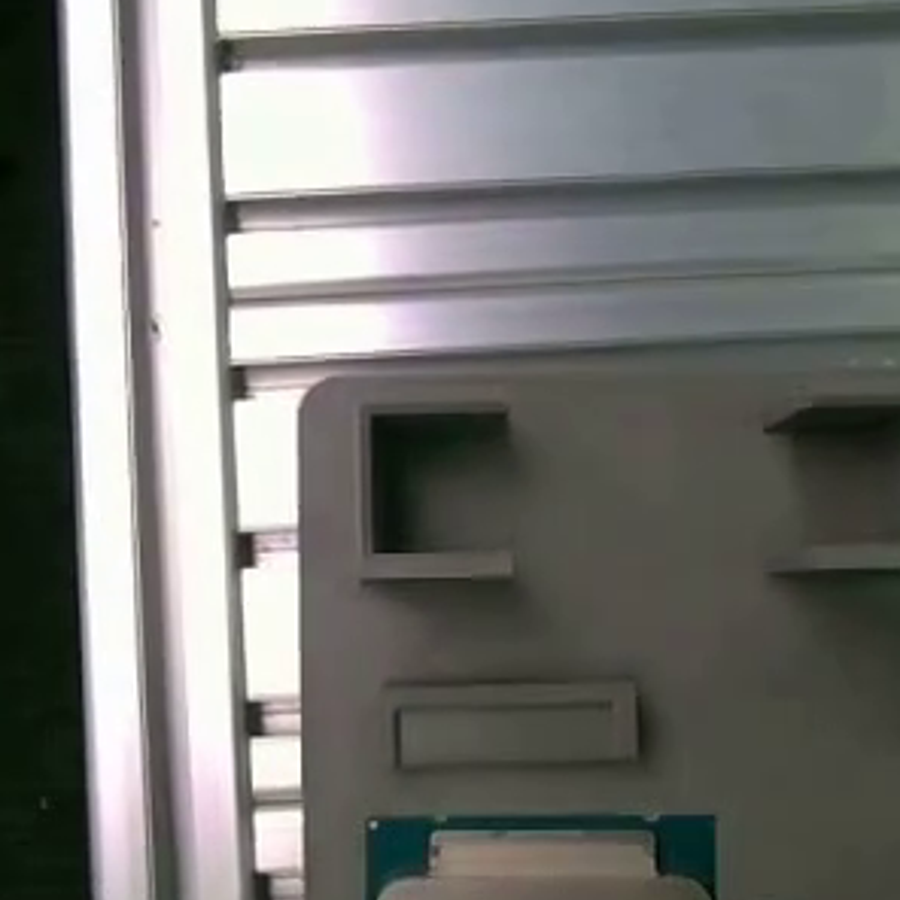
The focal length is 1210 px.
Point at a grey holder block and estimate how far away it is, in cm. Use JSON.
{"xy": [880, 445], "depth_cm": 27.5}
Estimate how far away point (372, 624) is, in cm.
27.9
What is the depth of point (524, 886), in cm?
15.1
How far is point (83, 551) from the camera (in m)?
0.283
